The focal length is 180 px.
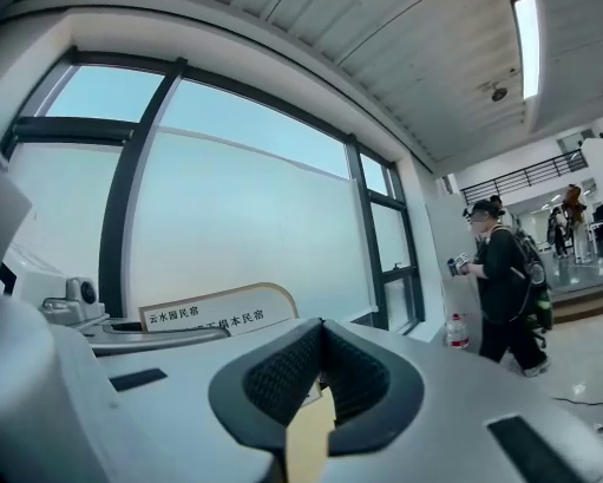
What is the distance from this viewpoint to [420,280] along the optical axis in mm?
1877

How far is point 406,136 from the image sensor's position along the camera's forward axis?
1.83m

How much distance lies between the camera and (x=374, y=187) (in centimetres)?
197.1

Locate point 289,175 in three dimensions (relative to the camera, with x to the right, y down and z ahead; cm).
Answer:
(-9.0, -47.0, 122.8)

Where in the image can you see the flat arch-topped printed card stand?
(205, 312)

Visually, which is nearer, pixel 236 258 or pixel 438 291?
pixel 236 258

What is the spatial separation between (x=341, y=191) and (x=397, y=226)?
93.2 cm

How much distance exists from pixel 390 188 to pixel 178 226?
2.37 meters

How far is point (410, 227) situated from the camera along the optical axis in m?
2.01

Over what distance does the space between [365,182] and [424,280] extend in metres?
1.39

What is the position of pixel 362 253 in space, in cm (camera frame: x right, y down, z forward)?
(53.8, 10.7, 150.7)

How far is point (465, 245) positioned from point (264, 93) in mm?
2464

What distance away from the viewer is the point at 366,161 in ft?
6.53

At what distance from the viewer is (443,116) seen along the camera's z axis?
60.90 inches

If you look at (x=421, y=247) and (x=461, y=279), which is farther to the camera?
(x=421, y=247)

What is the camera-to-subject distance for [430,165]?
2493mm

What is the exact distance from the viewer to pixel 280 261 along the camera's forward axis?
1.06 metres

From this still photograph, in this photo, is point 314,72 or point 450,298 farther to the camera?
point 450,298
